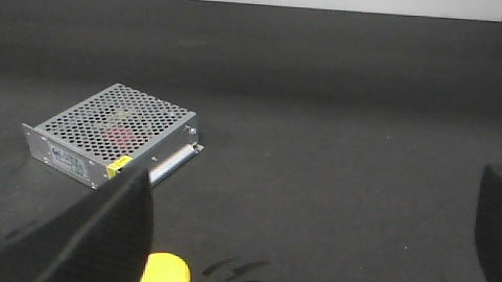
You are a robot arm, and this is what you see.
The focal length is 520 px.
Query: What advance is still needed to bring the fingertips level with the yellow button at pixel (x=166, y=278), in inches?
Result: 5.2in in the pointing direction.
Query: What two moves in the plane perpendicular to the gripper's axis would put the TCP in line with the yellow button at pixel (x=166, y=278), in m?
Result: Go 0.081m left and 0.142m down.
